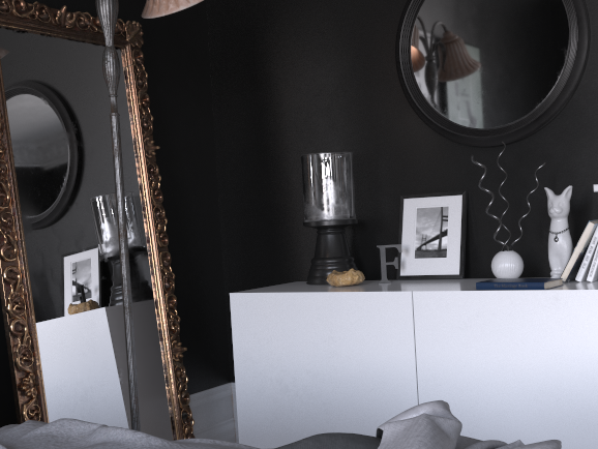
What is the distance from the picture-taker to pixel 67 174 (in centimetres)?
402

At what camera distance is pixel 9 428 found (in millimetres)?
2522

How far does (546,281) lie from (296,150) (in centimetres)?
174

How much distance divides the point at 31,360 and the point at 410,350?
4.99ft

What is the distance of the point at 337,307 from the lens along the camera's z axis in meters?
3.89

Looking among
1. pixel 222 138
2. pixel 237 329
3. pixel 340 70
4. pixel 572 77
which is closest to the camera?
pixel 572 77

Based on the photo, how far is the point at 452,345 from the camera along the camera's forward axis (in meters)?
3.61

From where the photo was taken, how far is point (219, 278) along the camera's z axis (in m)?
5.01

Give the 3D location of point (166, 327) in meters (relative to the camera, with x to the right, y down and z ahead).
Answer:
(-0.63, 0.49, 4.37)

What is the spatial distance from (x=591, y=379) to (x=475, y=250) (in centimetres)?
106

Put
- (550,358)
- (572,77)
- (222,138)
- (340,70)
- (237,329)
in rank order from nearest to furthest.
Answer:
(550,358), (572,77), (237,329), (340,70), (222,138)

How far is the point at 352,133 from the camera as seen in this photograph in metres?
4.57

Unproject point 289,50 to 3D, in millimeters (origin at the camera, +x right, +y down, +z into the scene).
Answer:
(-48, -895, 4752)

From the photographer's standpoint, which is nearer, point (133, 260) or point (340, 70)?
point (133, 260)

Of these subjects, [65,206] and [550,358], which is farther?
[65,206]

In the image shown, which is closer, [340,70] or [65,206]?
[65,206]

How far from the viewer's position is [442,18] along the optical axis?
13.9 ft

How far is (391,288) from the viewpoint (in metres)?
3.93

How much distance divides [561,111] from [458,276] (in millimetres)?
865

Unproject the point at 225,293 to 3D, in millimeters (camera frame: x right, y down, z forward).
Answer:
(-403, 377, 5040)

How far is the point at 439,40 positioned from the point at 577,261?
4.17ft

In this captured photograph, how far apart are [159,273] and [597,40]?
7.36ft

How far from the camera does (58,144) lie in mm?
3997
